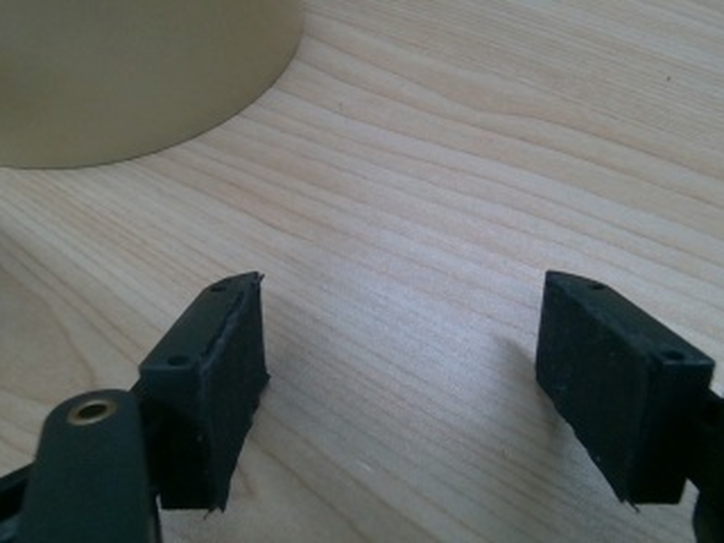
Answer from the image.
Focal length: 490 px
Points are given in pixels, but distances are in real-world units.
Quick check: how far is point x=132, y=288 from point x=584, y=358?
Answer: 9.8cm
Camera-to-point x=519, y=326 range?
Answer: 11.3cm
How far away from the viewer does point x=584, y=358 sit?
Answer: 7.7cm
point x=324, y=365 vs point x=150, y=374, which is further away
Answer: Point x=324, y=365
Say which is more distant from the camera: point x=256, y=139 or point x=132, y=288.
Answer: Point x=256, y=139
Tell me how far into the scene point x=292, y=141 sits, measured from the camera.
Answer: 14.2cm
